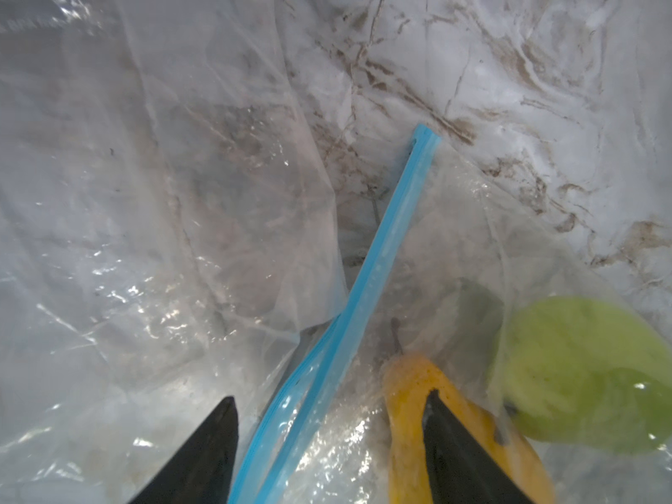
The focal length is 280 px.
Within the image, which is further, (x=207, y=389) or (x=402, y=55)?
(x=402, y=55)

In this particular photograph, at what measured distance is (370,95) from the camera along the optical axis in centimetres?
15.3

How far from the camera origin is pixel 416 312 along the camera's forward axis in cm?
16.6

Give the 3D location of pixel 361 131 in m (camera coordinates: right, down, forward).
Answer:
(0.014, -0.061, 0.152)

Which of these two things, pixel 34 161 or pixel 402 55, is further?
pixel 402 55

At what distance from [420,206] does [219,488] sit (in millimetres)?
146

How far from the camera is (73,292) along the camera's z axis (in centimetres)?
11.6

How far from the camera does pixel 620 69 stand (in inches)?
8.24

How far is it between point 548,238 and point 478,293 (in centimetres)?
6.7

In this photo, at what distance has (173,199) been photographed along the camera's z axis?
12.6cm

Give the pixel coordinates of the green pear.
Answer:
(584,371)

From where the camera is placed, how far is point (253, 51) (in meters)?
0.134

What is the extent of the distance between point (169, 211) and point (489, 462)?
0.141 m

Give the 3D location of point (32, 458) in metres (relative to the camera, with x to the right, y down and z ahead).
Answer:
(-0.125, 0.079, 0.115)

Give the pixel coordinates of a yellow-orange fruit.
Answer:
[405,392]

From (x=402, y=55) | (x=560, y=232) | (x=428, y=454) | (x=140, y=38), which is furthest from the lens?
(x=560, y=232)

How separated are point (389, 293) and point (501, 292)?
80 millimetres

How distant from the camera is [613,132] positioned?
0.687 feet

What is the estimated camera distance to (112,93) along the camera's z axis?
11.8 cm
